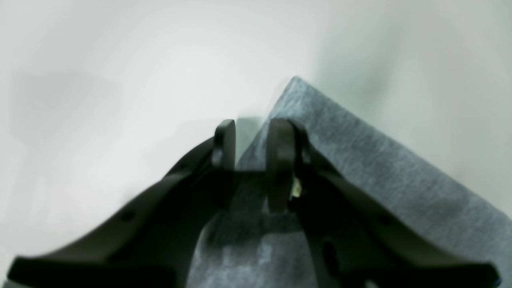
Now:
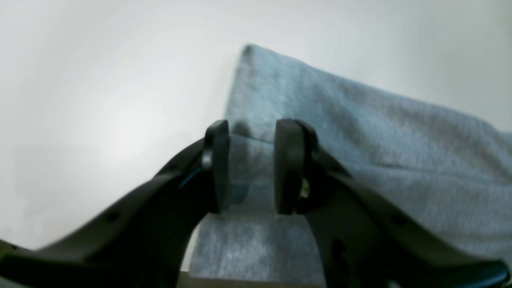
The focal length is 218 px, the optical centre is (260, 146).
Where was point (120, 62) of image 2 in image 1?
out of view
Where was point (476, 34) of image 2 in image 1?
out of view
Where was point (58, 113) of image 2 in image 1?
out of view
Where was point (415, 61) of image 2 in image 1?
out of view
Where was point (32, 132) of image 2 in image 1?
out of view
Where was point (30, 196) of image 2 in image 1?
out of view
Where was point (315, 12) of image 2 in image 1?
out of view
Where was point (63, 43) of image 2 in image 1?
out of view
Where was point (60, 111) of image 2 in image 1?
out of view
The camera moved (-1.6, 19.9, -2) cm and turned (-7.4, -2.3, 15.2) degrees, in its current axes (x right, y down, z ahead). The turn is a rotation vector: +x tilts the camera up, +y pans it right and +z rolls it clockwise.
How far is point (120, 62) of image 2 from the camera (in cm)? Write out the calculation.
Same point in image 1: out of view, so can't triangulate
Estimated depth ≈ 15.1 cm
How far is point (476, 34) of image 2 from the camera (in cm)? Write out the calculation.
Same point in image 1: out of view, so can't triangulate
Estimated depth ≈ 19.7 cm
